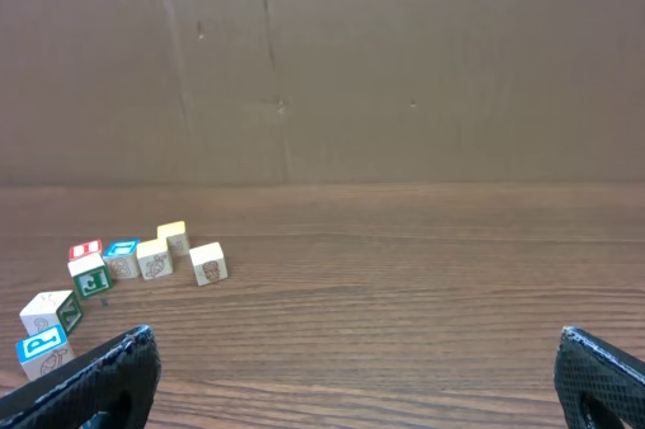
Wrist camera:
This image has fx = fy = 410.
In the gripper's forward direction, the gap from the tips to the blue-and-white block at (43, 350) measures 16.1 centimetres.
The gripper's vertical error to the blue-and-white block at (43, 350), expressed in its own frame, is 16.4 centimetres down.
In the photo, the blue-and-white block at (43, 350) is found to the left of the gripper.
